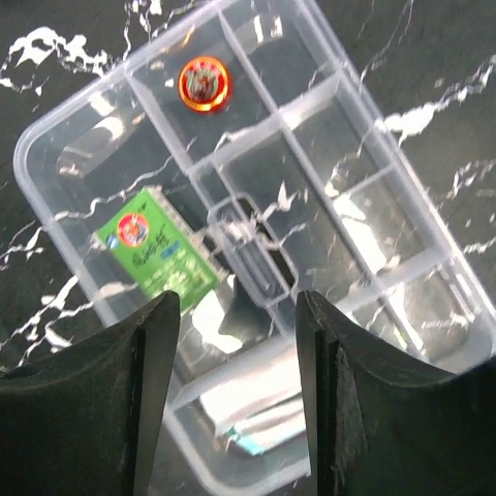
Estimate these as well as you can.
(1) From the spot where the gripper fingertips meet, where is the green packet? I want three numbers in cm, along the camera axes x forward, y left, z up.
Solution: (3.7, 3.8, 1.7)
